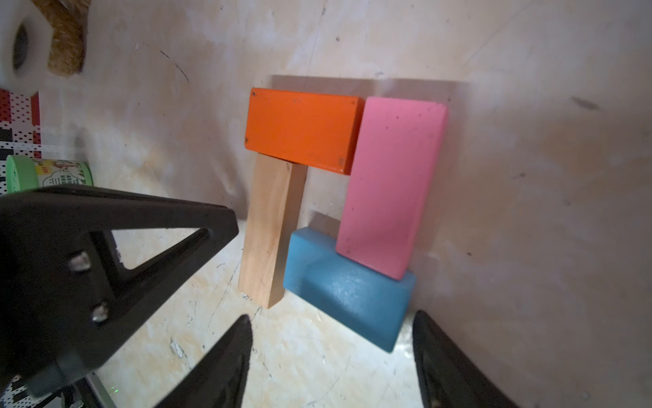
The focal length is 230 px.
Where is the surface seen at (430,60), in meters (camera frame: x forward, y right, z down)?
(0.087, 0.039, -0.050)

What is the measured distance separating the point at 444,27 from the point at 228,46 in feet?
0.401

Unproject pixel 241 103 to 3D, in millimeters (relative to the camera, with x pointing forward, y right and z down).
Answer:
(139, -52, -55)

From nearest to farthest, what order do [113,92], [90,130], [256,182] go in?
1. [256,182]
2. [113,92]
3. [90,130]

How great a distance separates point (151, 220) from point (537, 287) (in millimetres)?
154

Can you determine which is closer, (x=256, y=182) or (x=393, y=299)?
(x=393, y=299)

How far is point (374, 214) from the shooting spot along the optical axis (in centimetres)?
8.8

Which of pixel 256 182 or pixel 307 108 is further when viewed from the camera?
pixel 256 182

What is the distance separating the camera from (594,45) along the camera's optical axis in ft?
0.219

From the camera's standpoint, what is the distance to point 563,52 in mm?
70

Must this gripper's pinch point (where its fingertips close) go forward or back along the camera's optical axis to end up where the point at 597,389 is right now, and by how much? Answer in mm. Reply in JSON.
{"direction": "back", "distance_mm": 23}

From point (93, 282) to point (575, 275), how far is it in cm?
17.2

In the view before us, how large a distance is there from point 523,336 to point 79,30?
436 mm

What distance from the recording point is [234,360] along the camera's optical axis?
0.272ft

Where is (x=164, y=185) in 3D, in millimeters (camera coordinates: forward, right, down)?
(190, -136, -12)

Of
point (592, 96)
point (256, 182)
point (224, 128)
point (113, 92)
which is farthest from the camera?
point (113, 92)

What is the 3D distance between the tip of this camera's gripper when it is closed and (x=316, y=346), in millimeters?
39

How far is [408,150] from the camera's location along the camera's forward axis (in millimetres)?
80

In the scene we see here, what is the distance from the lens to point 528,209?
0.077 metres

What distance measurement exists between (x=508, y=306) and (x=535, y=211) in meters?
0.033

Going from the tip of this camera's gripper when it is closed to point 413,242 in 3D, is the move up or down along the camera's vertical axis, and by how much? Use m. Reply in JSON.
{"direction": "up", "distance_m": 0.036}

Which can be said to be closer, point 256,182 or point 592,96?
point 592,96

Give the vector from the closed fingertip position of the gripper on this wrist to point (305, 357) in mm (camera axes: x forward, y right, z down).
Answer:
(34, -14, 33)

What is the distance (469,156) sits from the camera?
0.275 ft

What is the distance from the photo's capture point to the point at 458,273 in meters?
0.089

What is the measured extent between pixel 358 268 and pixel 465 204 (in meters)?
0.047

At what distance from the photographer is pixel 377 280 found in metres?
0.090
